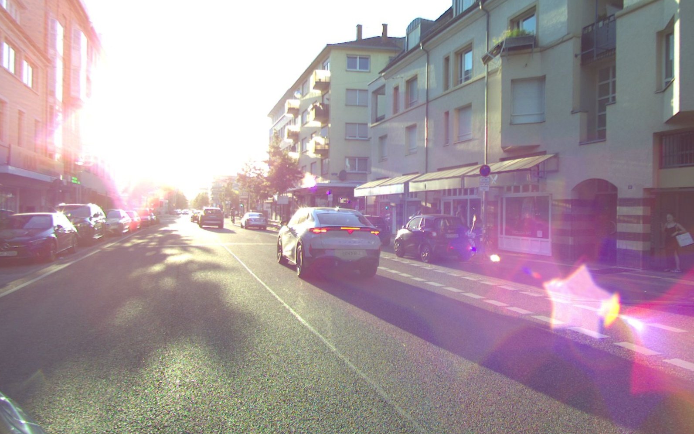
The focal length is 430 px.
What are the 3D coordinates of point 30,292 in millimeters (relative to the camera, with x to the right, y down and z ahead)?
(-5976, 1379, 8574)

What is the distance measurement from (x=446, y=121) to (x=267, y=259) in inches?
489

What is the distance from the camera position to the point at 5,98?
2102 cm

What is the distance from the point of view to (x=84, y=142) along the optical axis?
34983 millimetres

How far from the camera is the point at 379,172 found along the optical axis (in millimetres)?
29211

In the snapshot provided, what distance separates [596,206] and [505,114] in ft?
15.0

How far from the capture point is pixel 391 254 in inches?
365

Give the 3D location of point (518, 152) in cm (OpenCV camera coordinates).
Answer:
(670, -245, 1658)

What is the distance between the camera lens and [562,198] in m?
14.6

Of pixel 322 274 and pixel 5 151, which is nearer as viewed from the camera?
pixel 322 274

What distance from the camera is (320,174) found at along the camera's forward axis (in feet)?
140

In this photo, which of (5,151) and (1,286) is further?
(5,151)

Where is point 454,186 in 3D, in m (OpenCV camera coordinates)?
(4.64, -1.26, 18.39)

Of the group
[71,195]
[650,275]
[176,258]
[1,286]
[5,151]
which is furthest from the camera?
[71,195]

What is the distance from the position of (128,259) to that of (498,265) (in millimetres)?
11731

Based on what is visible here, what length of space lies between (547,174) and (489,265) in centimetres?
430

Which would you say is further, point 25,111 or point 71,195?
point 71,195

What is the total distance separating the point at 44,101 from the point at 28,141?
3518 mm

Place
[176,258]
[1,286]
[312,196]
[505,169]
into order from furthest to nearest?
[312,196] > [505,169] > [176,258] > [1,286]

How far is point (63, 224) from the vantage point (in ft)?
50.1

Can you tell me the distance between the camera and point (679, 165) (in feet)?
36.8

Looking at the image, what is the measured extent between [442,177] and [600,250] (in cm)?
706

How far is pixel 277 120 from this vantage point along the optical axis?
6461 centimetres
